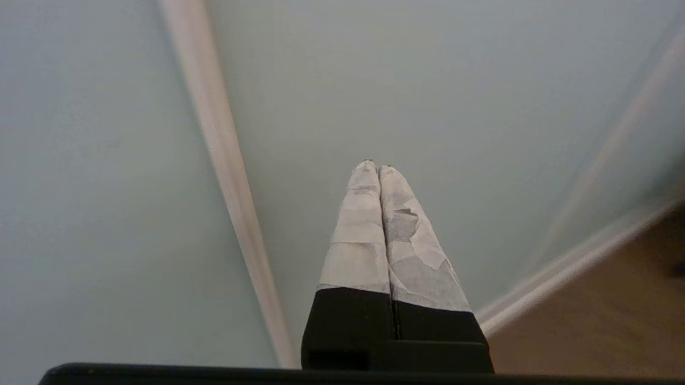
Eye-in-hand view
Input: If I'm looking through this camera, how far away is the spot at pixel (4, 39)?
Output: approx. 17.1 cm
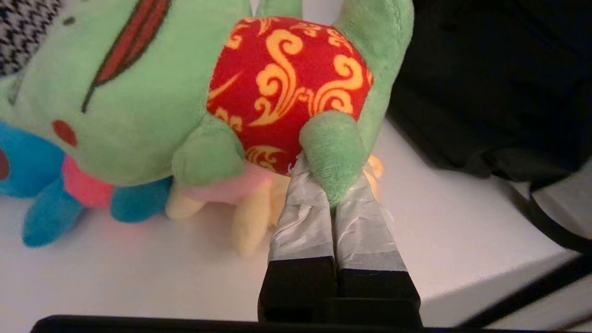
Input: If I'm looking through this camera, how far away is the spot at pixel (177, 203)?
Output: approx. 23.9 cm
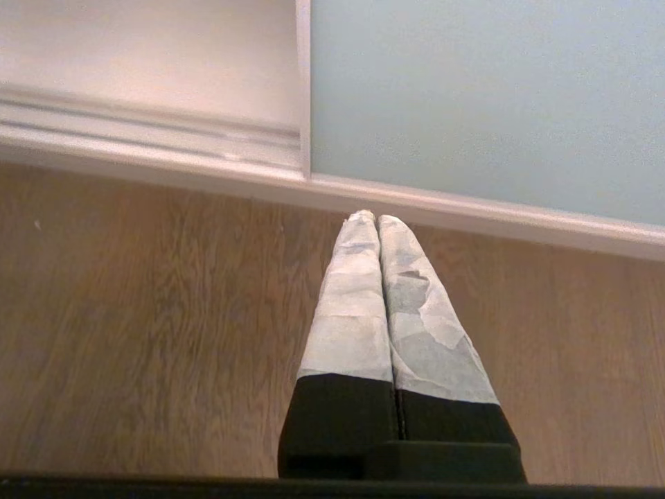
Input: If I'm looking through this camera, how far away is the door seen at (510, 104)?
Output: approx. 52.5 cm
